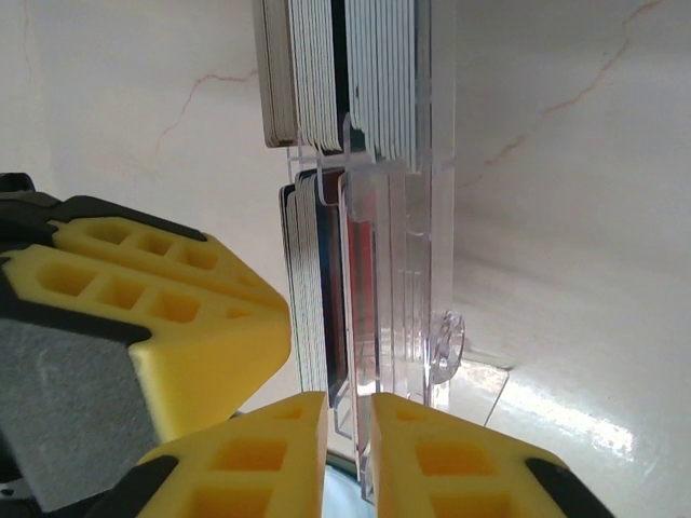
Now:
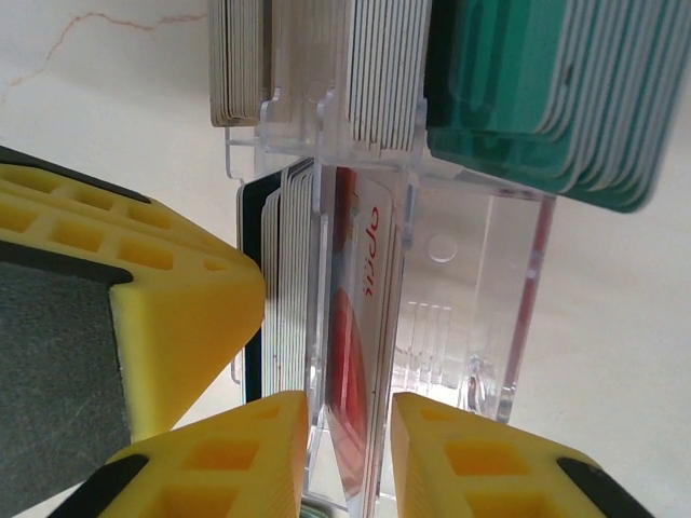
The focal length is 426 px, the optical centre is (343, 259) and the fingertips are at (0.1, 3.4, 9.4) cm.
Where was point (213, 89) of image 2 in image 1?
[264, 121]
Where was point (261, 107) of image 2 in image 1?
[298, 129]
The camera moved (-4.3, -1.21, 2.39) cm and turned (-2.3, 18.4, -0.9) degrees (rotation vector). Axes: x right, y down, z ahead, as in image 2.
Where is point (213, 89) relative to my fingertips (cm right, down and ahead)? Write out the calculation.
Match in image 1: (264, 121)
Lens distortion: small
Without the rotation = (264, 121) rotated by (2.3, -18.4, 0.9) degrees = (108, 81)
Parallax in x = 108 - 213 = -105 px
Pixels from centre = 108 - 343 = -235 px
Depth = (focal length × move right - pixels from centre × move ahead) / parallax = (426 × (-4.3) - (-235) × 2.39) / (-105) = (-1831.8 - (-561.65)) / (-105) = -1270.15 / (-105) = 12.1 cm
Right of the camera = (x - centre x) × depth / focal length = (213 - 343) × 12.1 / 426 = -3.7 cm
Down from the camera = (y - centre y) × depth / focal length = (89 - 259) × 12.1 / 426 = -4.8 cm
Offset = (right, down, depth) - fingertips = (-3.7, -4.8, 12.1) - (0.1, 3.4, 9.4) = (-3.8, -8.2, 2.7) cm
If I closed now, would that point be between the fingertips? no
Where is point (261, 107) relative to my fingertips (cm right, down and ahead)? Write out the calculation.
Match in image 1: (298, 129)
Lens distortion: small
Without the rotation = (298, 129) rotated by (2.3, -18.4, 0.9) degrees = (150, 95)
Parallax in x = 150 - 261 = -111 px
Pixels from centre = 150 - 343 = -193 px
Depth = (focal length × move right - pixels from centre × move ahead) / parallax = (426 × (-4.3) - (-193) × 2.39) / (-111) = (-1831.8 - (-461.27)) / (-111) = -1370.53 / (-111) = 12.3 cm
Right of the camera = (x - centre x) × depth / focal length = (261 - 343) × 12.3 / 426 = -2.4 cm
Down from the camera = (y - centre y) × depth / focal length = (107 - 259) × 12.3 / 426 = -4.4 cm
Offset = (right, down, depth) - fingertips = (-2.4, -4.4, 12.3) - (0.1, 3.4, 9.4) = (-2.5, -7.8, 2.9) cm
If I closed now, would that point be between the fingertips? no
